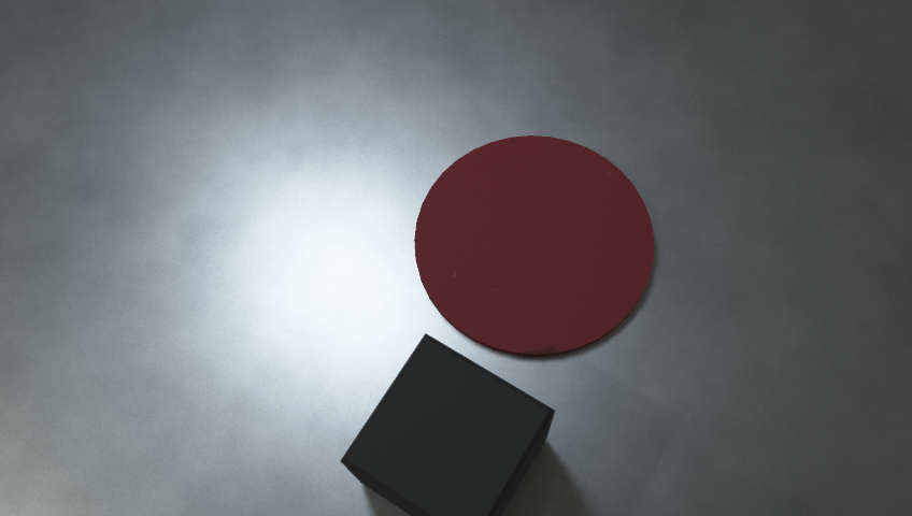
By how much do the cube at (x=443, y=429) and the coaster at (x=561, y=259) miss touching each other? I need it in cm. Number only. 1.8
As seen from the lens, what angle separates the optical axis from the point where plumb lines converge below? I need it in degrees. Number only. 23
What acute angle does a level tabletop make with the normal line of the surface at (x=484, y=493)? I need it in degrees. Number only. 90
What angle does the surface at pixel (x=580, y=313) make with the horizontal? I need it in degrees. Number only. 0
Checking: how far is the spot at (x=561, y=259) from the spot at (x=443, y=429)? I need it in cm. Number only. 9.8
